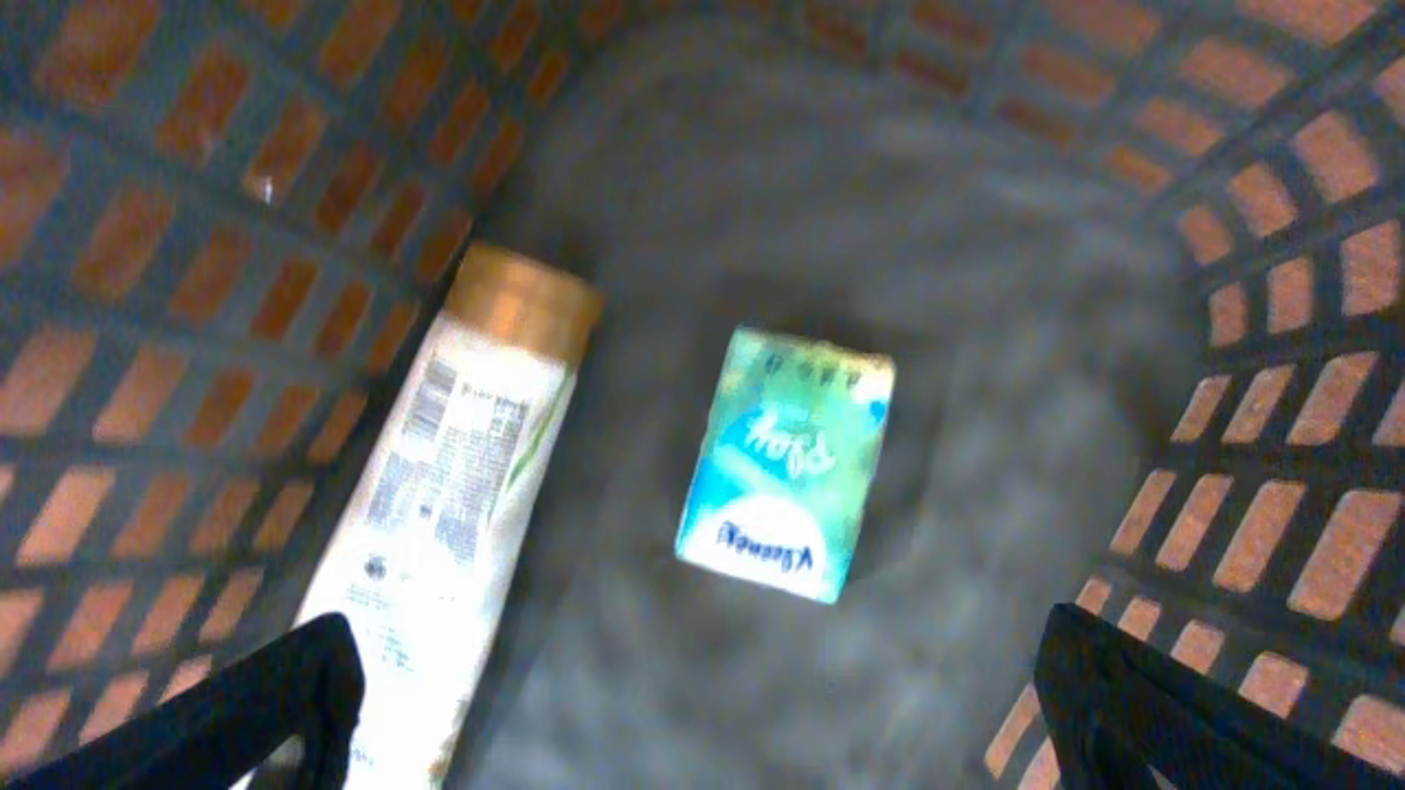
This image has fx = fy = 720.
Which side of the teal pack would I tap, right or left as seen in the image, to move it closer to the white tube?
right
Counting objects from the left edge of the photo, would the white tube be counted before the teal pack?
yes
